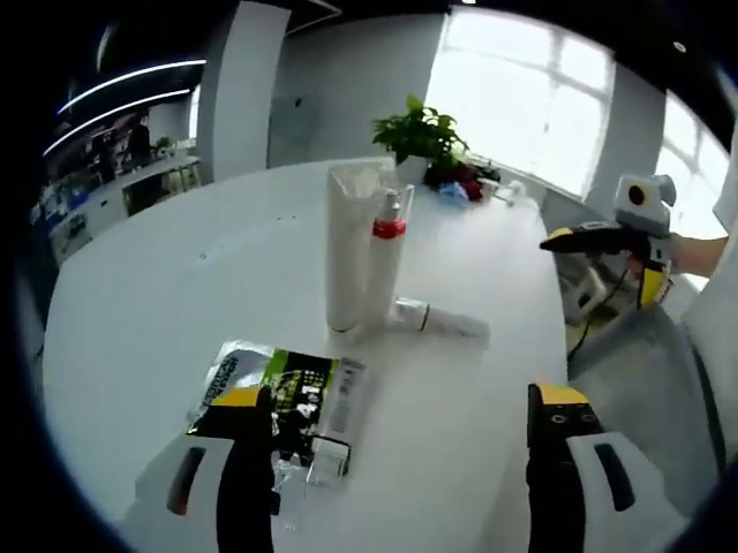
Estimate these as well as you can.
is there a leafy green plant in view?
yes, there is

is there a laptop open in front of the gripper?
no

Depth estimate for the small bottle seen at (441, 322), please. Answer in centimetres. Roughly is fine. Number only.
28

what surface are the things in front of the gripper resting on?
a white table

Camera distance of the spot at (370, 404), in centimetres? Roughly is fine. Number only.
21

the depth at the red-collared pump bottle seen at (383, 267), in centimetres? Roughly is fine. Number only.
24

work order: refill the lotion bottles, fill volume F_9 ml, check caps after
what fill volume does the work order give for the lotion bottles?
the work order gives a fill volume of F_9 ml.

